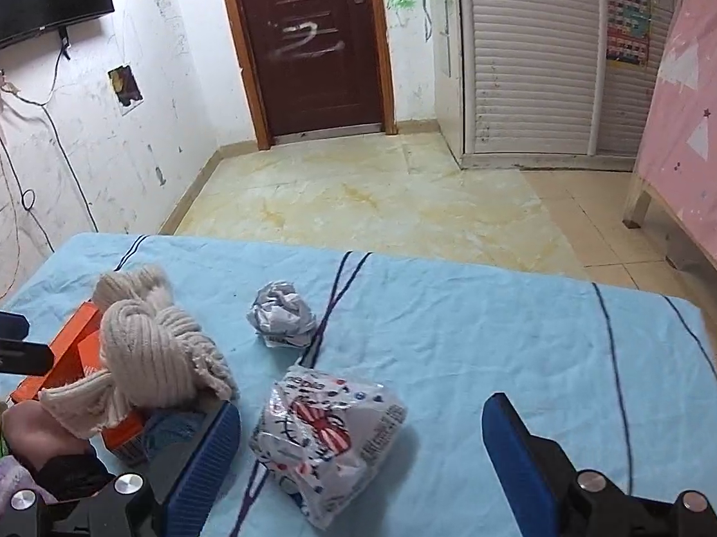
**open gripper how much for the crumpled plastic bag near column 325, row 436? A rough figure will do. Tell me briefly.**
Something like 5cm.

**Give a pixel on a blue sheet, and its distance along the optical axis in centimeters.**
column 517, row 328, 20cm

